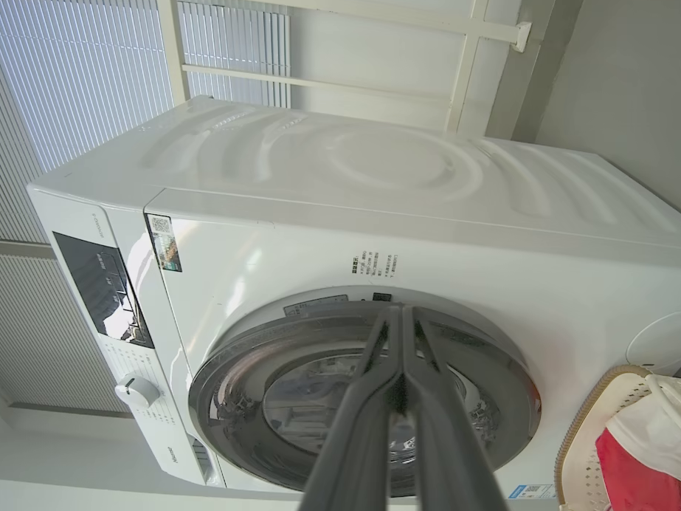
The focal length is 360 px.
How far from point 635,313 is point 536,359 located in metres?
0.135

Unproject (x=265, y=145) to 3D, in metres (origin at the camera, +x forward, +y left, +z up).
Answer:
(0.562, 0.111, 0.165)

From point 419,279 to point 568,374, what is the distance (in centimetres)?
27.6

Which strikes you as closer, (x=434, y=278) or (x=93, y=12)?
(x=434, y=278)

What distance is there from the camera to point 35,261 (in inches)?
64.04

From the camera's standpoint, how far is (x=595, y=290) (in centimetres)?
38.6

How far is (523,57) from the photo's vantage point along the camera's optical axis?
0.946m

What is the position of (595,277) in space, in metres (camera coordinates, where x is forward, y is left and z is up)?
(0.376, -0.291, -0.025)

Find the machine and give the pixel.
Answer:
[583, 303]

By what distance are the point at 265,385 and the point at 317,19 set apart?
3.468ft

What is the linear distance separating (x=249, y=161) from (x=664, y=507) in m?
0.651

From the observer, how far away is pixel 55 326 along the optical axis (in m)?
1.823

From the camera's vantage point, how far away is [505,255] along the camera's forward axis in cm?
37.5

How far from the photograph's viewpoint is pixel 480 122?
3.832ft

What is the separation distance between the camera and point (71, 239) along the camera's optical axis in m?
0.437

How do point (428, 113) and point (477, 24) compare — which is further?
point (428, 113)

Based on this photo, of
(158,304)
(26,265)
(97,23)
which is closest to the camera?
(158,304)

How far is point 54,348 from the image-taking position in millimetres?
1909
